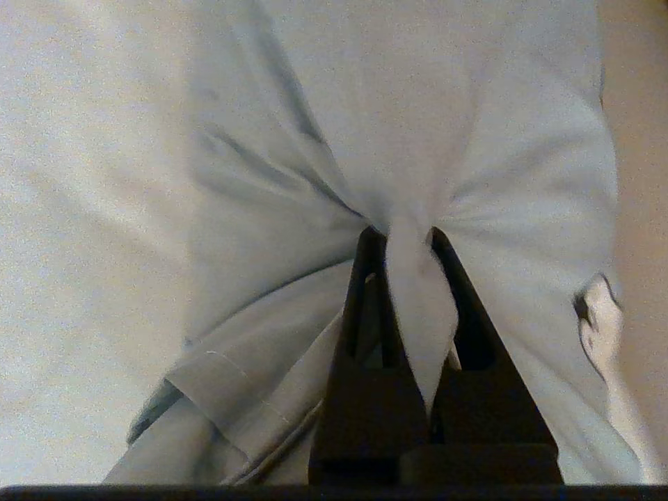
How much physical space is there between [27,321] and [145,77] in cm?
18.1

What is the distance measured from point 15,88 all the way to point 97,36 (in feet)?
0.22

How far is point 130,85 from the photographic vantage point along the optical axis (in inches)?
13.03

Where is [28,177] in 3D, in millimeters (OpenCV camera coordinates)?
(-184, -44, 290)

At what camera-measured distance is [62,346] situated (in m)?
0.27

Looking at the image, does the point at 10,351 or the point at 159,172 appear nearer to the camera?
the point at 10,351

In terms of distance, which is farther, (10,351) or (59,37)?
(59,37)

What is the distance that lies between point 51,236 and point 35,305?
0.139ft

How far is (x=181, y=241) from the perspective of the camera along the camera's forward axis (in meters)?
0.31

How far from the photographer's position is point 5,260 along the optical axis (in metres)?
0.27

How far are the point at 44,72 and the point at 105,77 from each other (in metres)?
0.04

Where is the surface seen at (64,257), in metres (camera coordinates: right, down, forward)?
(-0.160, 0.004, 0.285)

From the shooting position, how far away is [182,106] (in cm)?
34.0

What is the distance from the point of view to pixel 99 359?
0.28 meters

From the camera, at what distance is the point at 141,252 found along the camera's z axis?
0.991 feet

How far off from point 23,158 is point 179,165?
0.291 ft

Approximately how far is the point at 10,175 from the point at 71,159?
3.3 centimetres

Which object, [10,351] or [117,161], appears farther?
[117,161]

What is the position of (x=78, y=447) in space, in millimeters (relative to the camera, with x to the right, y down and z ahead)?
(-140, 109, 261)

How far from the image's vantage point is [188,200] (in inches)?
12.71

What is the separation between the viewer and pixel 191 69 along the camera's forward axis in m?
0.35
